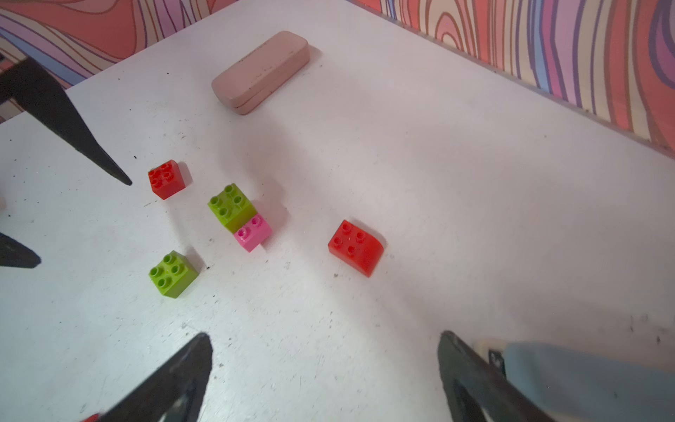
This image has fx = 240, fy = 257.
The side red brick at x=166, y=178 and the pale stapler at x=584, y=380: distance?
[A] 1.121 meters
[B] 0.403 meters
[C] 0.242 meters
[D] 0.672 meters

B

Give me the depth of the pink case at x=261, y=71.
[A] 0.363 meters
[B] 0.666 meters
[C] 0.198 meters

A

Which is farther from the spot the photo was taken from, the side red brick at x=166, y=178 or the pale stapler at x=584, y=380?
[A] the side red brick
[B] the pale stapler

A

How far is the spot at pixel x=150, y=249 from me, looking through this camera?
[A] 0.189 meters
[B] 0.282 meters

B

